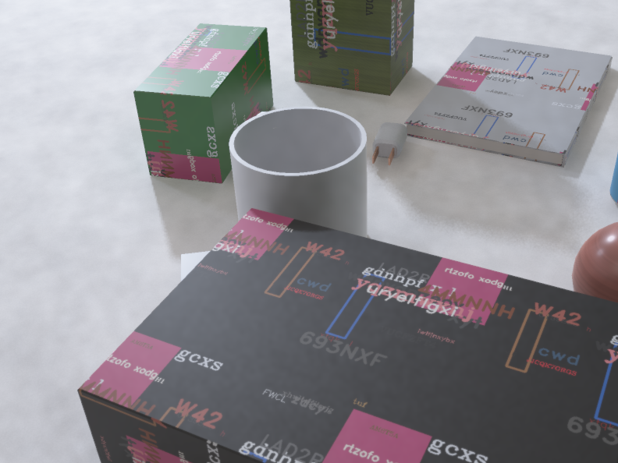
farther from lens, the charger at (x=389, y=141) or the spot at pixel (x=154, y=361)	The charger at (x=389, y=141)
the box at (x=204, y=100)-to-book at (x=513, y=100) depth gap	10.4 cm
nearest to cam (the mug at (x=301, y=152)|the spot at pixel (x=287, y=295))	The spot at pixel (x=287, y=295)
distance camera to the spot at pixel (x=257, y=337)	38.3 cm
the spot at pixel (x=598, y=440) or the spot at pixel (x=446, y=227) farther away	The spot at pixel (x=446, y=227)
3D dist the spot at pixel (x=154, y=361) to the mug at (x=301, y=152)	22.3 cm
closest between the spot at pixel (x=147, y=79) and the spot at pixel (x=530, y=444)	The spot at pixel (x=530, y=444)
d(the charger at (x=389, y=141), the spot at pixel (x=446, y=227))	10.2 cm
